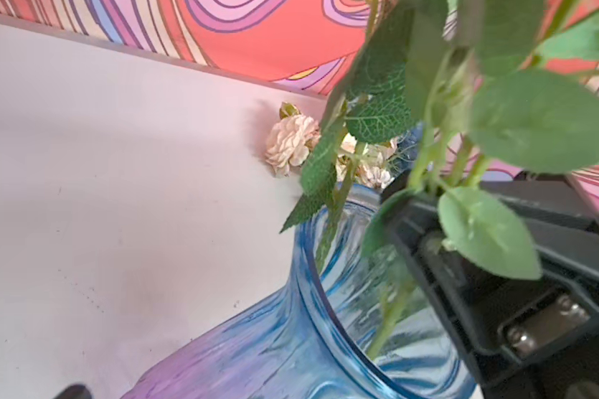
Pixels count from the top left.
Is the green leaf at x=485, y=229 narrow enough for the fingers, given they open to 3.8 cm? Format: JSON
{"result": true}
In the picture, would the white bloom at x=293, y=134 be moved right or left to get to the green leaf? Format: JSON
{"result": "right"}
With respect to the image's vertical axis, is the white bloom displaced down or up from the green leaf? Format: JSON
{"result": "up"}
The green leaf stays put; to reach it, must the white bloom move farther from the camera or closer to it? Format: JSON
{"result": "closer"}
